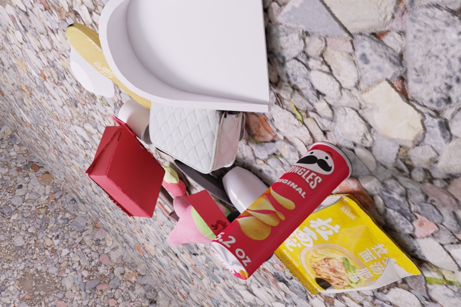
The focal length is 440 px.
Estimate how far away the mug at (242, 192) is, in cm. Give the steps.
Endpoints: (227, 172), (254, 201)
Actual size: about 7.7 cm
Size in pixels = sqrt((254 - 227)^2 + (201 - 172)^2) = 40 px
Depth = focal length * actual size / size in pixels = 440 * 7.7 / 40 = 84.7 cm
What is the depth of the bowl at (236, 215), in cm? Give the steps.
Endpoints: (230, 212), (267, 260)
Actual size: about 12.9 cm
Size in pixels = sqrt((267 - 230)^2 + (260 - 212)^2) = 61 px
Depth = focal length * actual size / size in pixels = 440 * 12.9 / 61 = 93.0 cm
